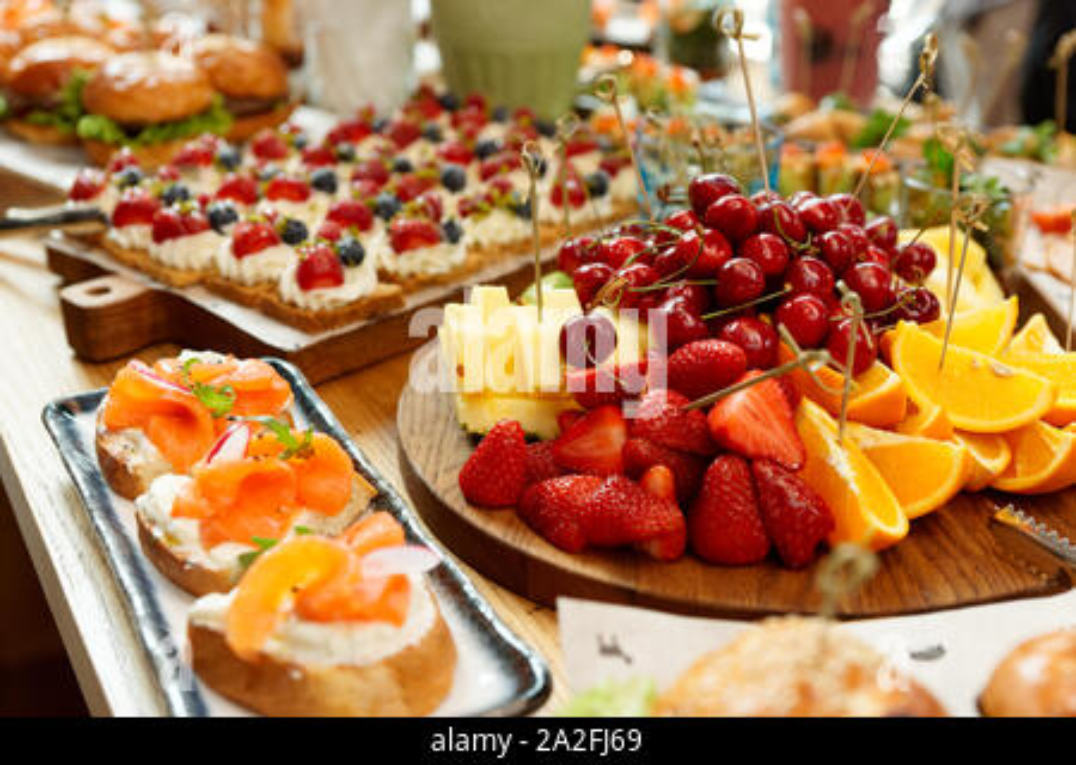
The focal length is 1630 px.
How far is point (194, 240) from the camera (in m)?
0.951
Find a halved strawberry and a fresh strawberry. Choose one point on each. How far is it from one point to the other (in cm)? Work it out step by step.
Halved strawberry: pixel (759, 424), depth ≈ 67.1 cm
Fresh strawberry: pixel (728, 515), depth ≈ 66.0 cm
Difference in the image plane ≈ 3.9 cm
Depth difference = 67.1 − 66.0 = 1.1 cm
Straight-line distance = √(difference in the image plane² + depth difference²) = √(3.9² + 1.1²) = 4.1 cm
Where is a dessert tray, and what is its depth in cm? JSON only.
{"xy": [163, 603], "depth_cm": 64.7}
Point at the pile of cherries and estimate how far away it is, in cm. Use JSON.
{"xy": [759, 271], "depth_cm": 72.6}
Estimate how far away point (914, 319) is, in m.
0.771
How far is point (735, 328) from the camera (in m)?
0.717
